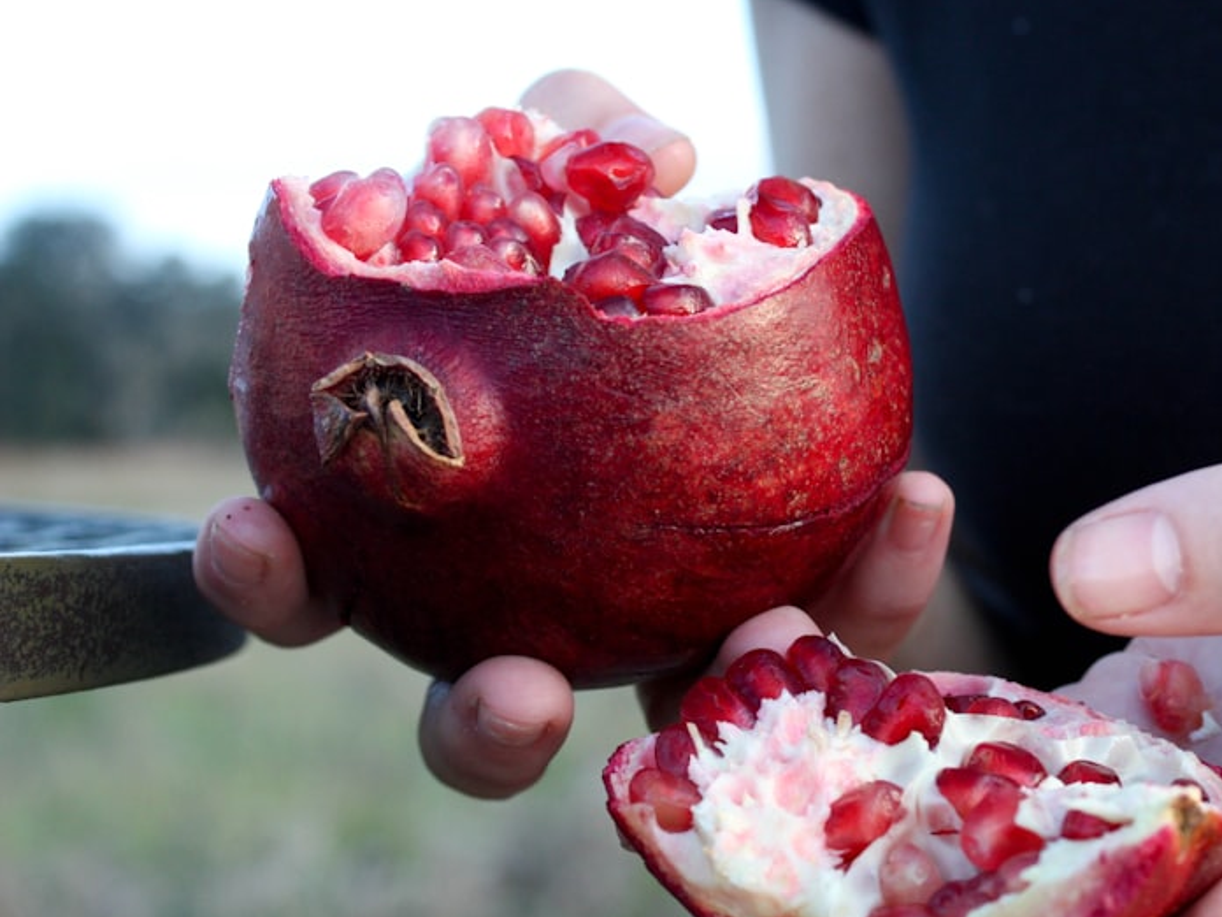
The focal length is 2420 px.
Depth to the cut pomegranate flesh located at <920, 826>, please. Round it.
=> 0.31 m
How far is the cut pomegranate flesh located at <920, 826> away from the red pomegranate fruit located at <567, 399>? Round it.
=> 0.07 m
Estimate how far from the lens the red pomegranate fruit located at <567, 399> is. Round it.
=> 0.31 m
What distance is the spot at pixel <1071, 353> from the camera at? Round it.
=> 0.40 m
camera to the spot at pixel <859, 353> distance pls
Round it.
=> 0.33 m
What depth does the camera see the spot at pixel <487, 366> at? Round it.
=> 0.31 m
